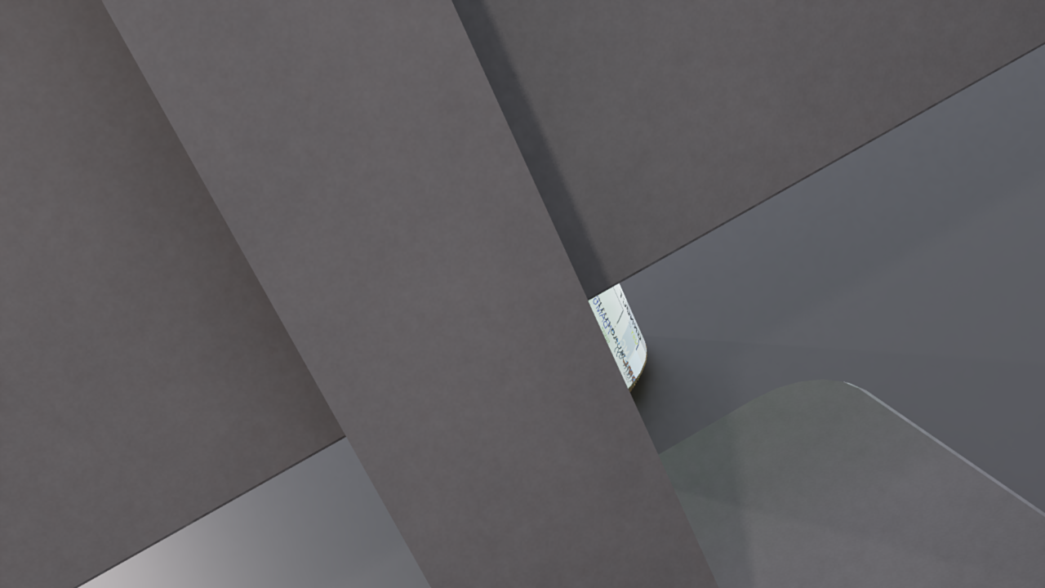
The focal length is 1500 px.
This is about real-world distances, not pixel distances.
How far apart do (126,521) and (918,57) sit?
20.1cm

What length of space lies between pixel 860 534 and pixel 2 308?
216mm

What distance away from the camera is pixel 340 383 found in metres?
0.289

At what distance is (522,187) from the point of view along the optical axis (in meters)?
0.289

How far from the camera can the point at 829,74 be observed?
13.09 inches

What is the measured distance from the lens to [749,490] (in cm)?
41.8

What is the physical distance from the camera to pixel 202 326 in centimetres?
30.4

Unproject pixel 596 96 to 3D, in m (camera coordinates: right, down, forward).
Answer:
(0.016, -0.042, 0.316)

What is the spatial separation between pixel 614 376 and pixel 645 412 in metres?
0.190

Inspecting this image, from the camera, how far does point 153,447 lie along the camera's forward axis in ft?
1.013

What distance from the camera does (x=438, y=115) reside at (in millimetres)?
279

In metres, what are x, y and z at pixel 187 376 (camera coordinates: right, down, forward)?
(-0.068, 0.017, 0.307)

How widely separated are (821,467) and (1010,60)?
125mm

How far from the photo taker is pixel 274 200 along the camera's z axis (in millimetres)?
274

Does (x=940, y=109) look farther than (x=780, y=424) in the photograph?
Yes

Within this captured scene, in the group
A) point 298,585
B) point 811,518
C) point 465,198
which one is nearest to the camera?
point 465,198

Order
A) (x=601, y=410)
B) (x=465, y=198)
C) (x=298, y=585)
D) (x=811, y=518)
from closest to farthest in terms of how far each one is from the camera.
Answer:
1. (x=465, y=198)
2. (x=601, y=410)
3. (x=811, y=518)
4. (x=298, y=585)

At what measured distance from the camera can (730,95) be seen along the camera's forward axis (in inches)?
12.85

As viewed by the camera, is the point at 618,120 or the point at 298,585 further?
the point at 298,585

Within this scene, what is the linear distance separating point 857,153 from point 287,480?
257mm

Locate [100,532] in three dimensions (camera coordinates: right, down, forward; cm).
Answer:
(-8.8, 4.9, 31.1)

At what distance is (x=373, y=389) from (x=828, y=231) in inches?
11.75

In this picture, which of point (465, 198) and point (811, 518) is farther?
point (811, 518)
